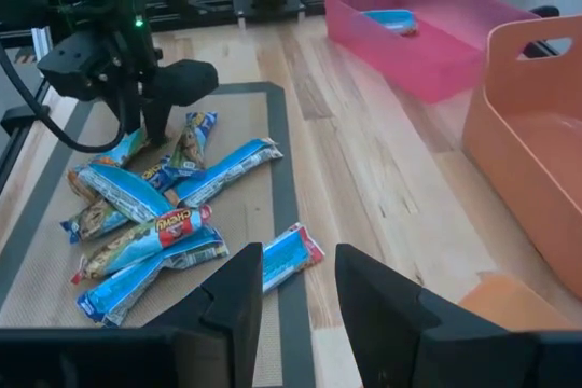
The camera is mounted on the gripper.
1. how much distance between gripper fingers and the orange tray at (537, 129)
(A) 44.7 centimeters
(B) 83.5 centimeters
A
